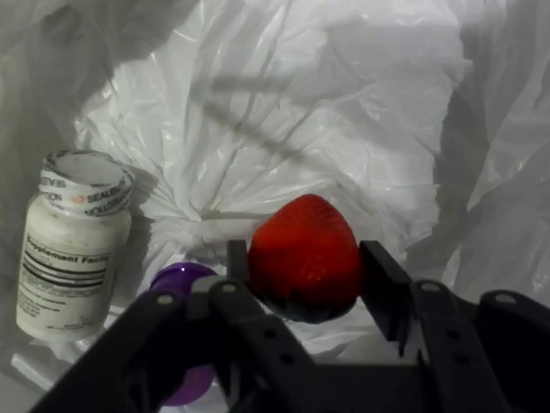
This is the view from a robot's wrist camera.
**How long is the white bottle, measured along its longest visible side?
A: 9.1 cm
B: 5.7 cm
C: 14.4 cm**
A

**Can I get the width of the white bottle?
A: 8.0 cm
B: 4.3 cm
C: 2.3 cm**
B

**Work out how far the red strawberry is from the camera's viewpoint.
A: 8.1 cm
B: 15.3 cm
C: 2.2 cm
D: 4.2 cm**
B

